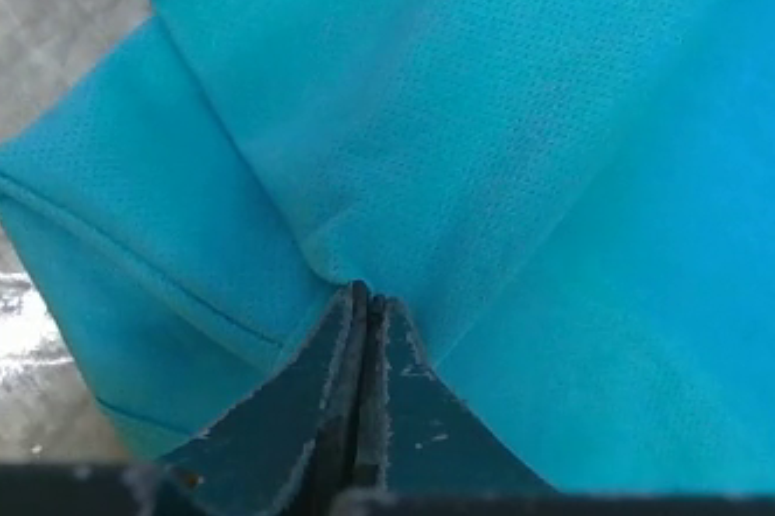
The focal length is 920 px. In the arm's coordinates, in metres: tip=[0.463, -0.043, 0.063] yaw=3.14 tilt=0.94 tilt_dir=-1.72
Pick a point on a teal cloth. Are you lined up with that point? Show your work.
Teal cloth: pixel (689, 26)
Going straight down, the gripper lands at: (340, 301)
Offset right in the image ≈ 0.073 m
Offset up in the image ≈ 0.060 m
Image right, in the arm's axes = (cos(yaw), sin(yaw)) = (cos(3.14), sin(3.14)) = (-1.000, 0.002)
Image up, in the arm's axes = (-sin(yaw), cos(yaw)) = (-0.002, -1.000)
Move = offset right * image right + offset up * image up = 0.073 * (-1.000, 0.002) + 0.060 * (-0.002, -1.000) = (-0.073, -0.060) m
Target = tip + move = (0.463, -0.043) + (-0.073, -0.060) = (0.390, -0.103) m
Length of the move = sqrt((-0.073)^2 + (-0.060)^2) = 0.094 m
Lined up (within 0.02 m)? 0.094 >= 0.02, so no
